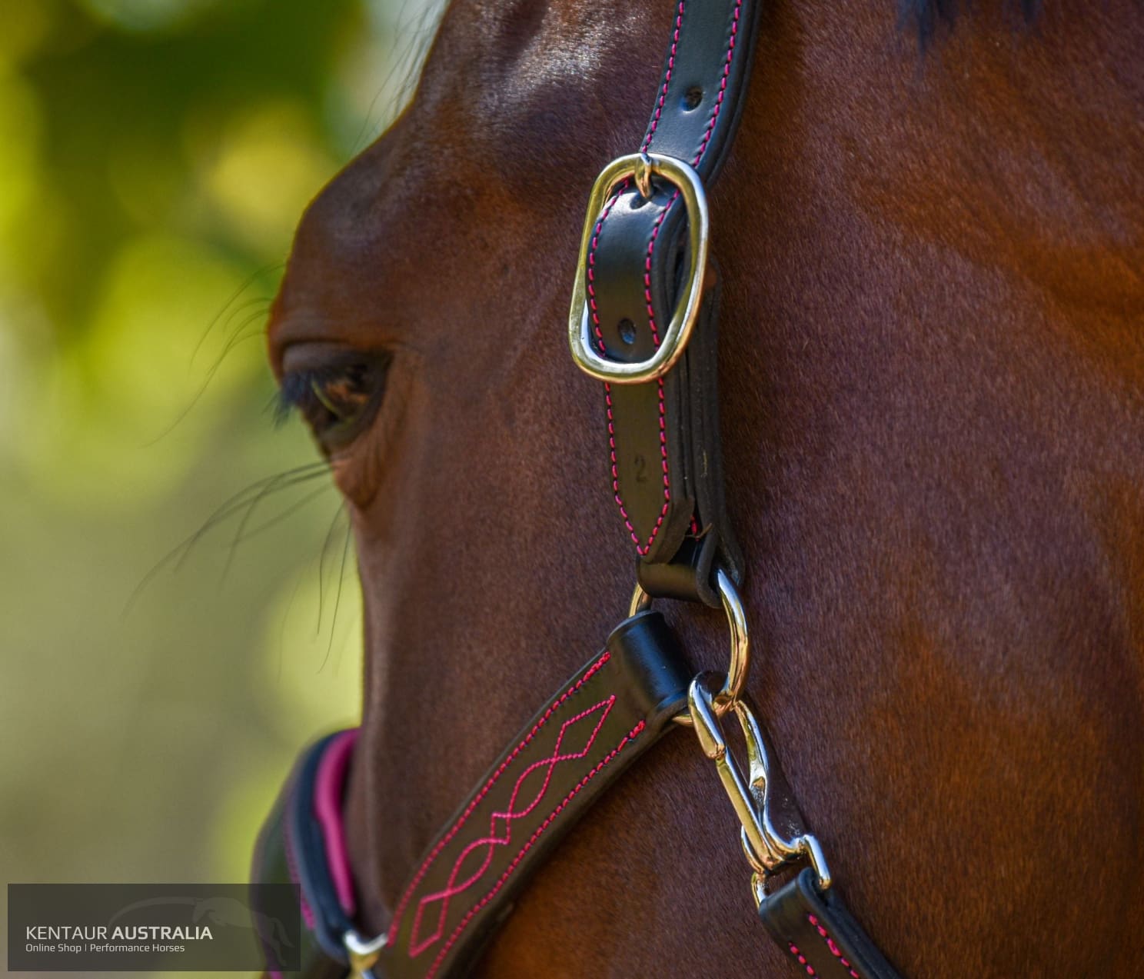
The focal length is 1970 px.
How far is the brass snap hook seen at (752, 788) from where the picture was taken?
Looks like 50.7 centimeters.

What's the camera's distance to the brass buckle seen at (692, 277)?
Looks like 49.7 centimeters.

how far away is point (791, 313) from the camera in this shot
Roughly 51.6 centimeters from the viewpoint.

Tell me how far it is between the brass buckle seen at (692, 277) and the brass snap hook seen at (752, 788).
13.2 centimeters

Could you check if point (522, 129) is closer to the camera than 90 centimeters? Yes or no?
Yes.

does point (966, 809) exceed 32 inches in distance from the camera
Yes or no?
No.

